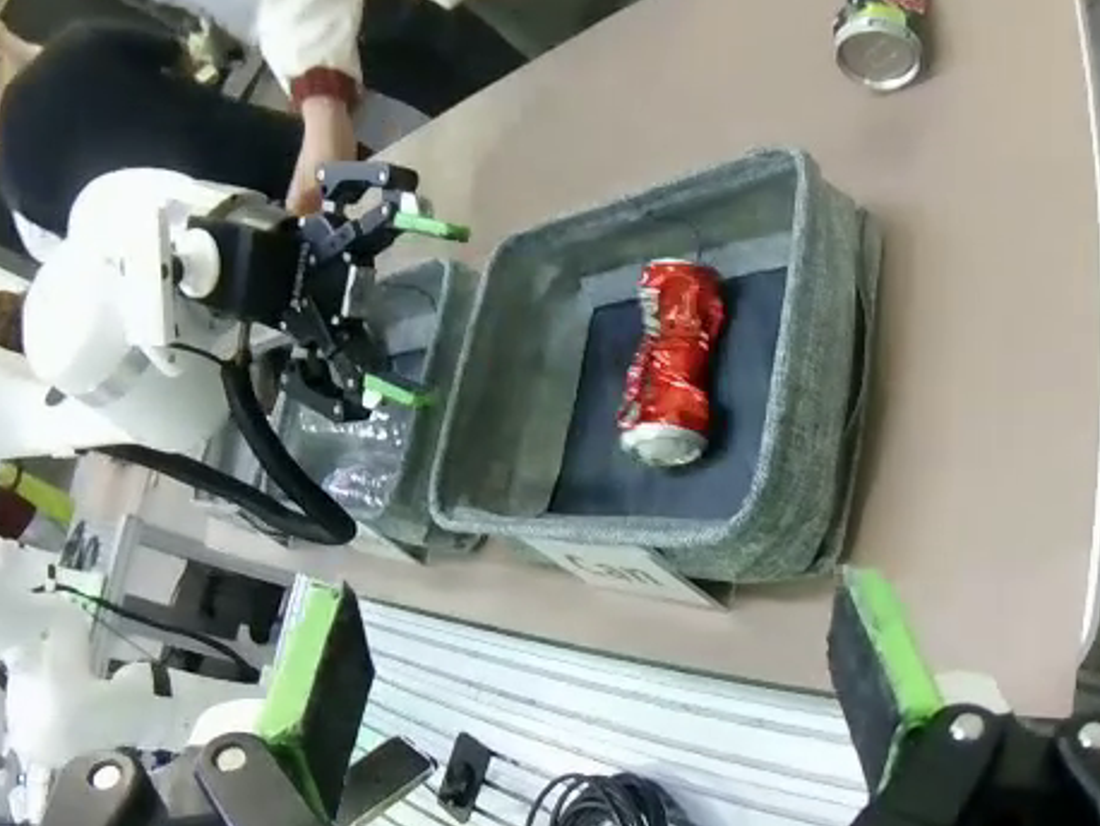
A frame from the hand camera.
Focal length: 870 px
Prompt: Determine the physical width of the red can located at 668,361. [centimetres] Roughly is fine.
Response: A grasp on the red can located at 668,361 requires a jaw opening of about 5 cm.

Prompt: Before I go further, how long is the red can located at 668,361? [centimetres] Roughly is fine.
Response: Physically, the red can located at 668,361 is about 13 cm in length.

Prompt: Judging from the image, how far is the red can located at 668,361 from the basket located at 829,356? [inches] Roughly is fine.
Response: Taking depth into account, the red can located at 668,361 and the basket located at 829,356 are 5 in apart.

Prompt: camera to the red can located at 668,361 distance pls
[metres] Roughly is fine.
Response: Seen from the camera, the red can located at 668,361 lies at a depth of 0.52 m.

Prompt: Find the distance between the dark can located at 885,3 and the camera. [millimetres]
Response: The dark can located at 885,3 has a depth from the camera of 500 mm.

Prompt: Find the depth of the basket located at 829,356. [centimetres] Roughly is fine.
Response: The distance between the lens and the basket located at 829,356 is 42 cm.

